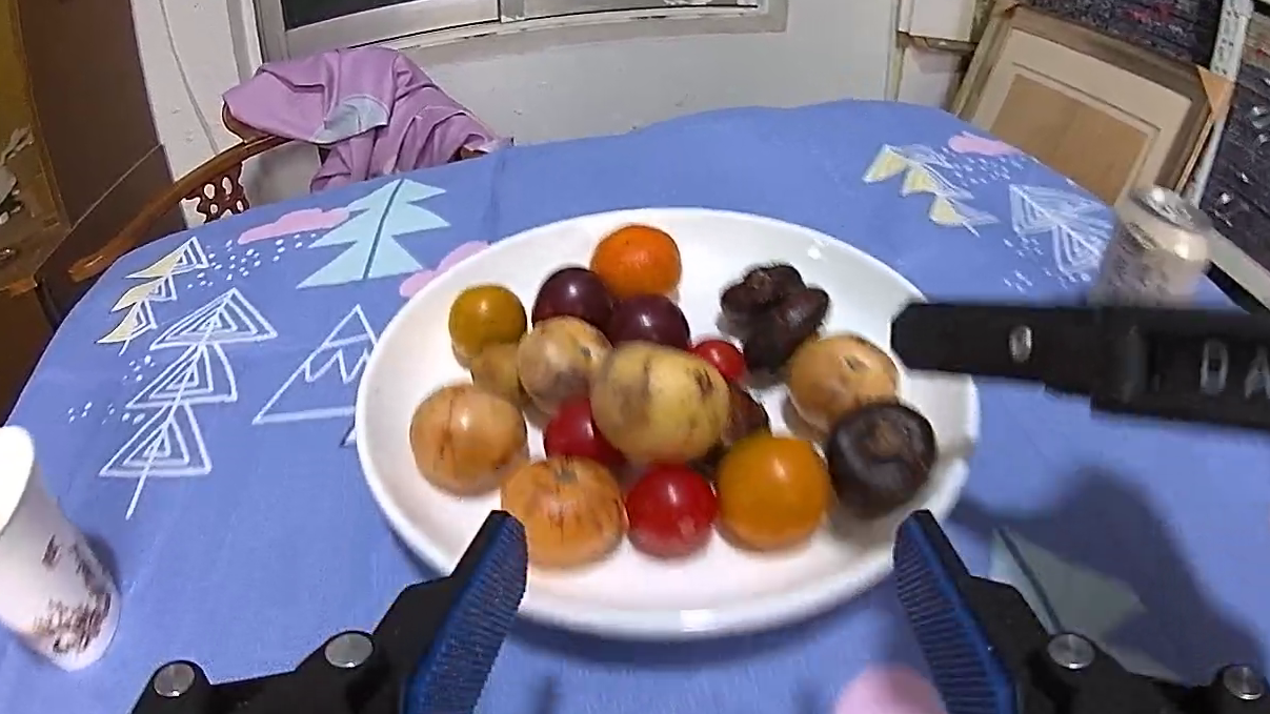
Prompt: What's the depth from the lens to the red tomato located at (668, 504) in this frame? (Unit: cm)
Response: about 20.7 cm

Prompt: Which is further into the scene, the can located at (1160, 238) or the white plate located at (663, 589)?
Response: the can

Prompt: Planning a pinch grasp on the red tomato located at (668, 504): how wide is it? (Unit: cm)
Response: about 3.0 cm

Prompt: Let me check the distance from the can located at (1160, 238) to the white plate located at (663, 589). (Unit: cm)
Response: about 30.8 cm

